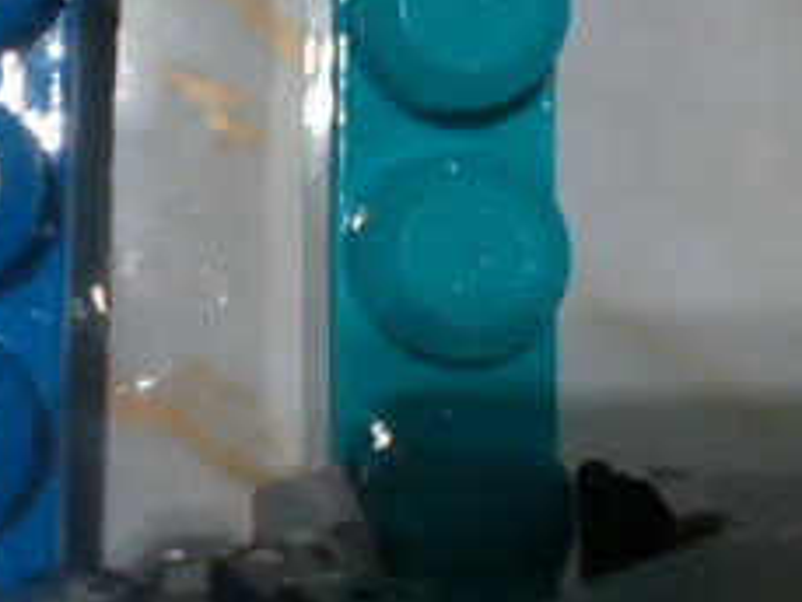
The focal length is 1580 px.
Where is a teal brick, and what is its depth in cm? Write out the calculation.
Location: (446, 236)
Opposite edges: (329, 263), (567, 261)
Span in the image = √((567 − 329)² + (263 − 261)²) = 238 px
Physical span ≈ 2.8 cm
Depth = focal length × physical span ÷ span in the image = 1580 × 2.8 ÷ 238 = 18.6 cm
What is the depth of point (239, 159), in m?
0.255
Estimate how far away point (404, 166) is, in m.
0.192
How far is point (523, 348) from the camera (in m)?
0.190
